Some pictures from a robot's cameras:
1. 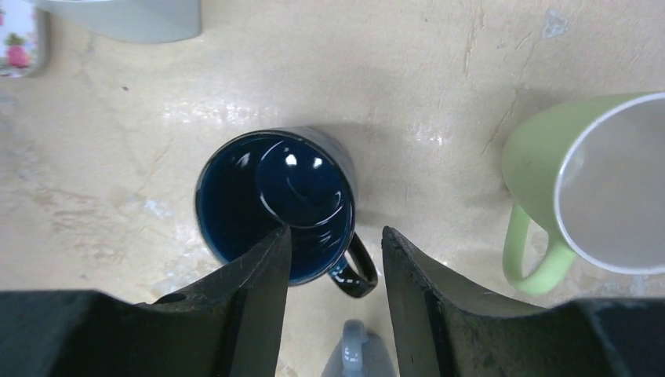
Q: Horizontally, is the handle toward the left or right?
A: right
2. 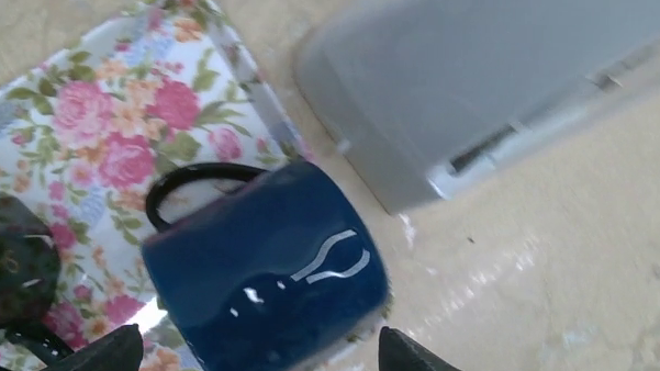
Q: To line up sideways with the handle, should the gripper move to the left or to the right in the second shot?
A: left
